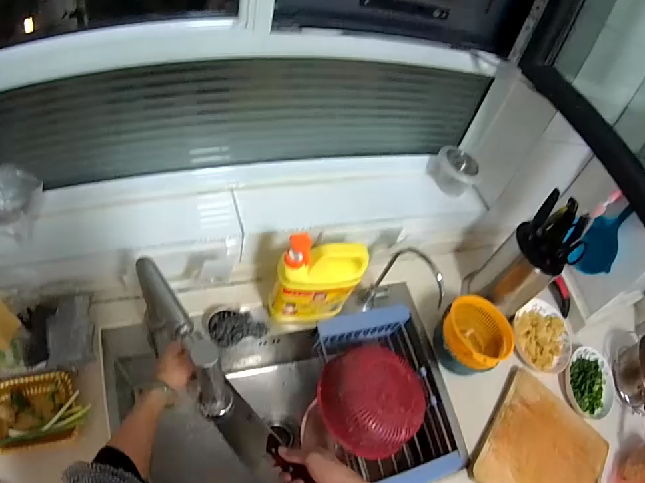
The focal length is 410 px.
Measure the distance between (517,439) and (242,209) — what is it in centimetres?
75.8

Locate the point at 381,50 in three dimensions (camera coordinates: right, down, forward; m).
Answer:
(0.112, -0.326, 0.648)

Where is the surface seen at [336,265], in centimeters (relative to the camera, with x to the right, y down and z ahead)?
(2.4, 4.0, 69.0)

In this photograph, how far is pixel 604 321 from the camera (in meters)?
0.991

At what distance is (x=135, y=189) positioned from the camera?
68.4 cm

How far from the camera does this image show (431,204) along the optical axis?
920 mm

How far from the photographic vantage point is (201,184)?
0.735m

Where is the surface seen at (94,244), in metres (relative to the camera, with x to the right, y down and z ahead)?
(-0.406, 0.001, 0.655)

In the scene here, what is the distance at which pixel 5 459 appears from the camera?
48.1cm

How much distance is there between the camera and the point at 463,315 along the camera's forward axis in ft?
2.694

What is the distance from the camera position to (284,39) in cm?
57.6

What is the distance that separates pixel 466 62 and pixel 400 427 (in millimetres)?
728

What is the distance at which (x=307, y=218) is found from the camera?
2.650 feet

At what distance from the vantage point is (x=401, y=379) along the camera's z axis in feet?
2.549
